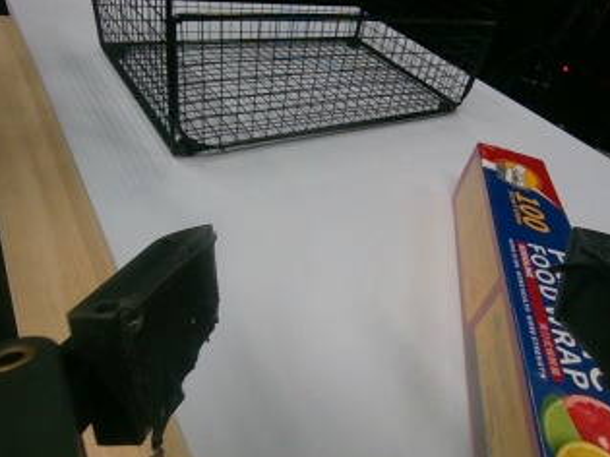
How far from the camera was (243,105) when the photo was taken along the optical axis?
38.6cm

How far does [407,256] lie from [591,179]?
0.26 m

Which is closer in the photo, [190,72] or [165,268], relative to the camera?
[165,268]

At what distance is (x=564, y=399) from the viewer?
0.492 feet

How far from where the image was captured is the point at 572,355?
0.17 meters

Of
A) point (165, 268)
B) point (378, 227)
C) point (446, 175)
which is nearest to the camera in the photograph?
point (165, 268)

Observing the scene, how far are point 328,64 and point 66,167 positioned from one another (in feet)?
1.02

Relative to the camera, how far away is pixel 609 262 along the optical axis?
73mm

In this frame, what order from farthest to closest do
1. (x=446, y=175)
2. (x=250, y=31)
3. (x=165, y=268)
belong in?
(x=250, y=31)
(x=446, y=175)
(x=165, y=268)

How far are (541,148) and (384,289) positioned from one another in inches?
11.73

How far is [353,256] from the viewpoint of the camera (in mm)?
269

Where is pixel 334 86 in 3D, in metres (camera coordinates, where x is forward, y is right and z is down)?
(0.449, 0.032, -0.152)

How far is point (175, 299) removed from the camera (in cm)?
7.2

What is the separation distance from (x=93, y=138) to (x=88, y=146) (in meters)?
0.01

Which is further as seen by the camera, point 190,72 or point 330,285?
point 190,72

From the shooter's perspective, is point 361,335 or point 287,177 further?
point 287,177

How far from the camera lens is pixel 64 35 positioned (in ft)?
1.43

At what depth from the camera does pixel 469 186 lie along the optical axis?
0.967ft

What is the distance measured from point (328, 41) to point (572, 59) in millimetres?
1406

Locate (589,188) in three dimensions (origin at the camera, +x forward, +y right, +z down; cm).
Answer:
(38.3, 27.7, -3.9)

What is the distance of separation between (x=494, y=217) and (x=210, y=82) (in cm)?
29.7

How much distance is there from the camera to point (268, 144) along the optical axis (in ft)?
1.15

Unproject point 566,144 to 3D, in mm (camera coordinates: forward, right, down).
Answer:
(448, 296, -95)
